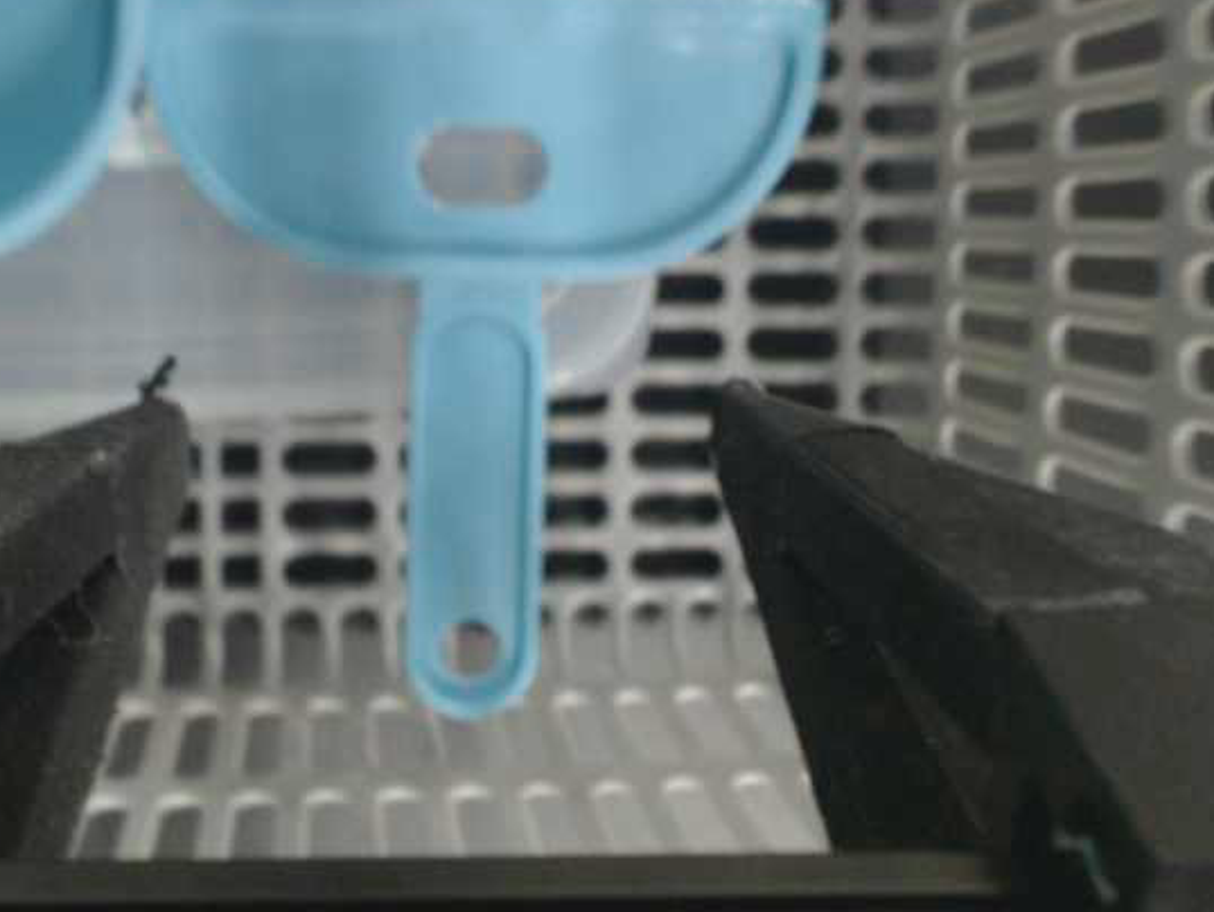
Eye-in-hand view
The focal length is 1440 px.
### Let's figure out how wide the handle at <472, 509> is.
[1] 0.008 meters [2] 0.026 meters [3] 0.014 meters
2

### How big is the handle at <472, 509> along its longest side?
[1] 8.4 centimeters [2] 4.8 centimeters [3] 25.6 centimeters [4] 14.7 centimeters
1

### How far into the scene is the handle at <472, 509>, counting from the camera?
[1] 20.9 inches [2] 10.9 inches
2

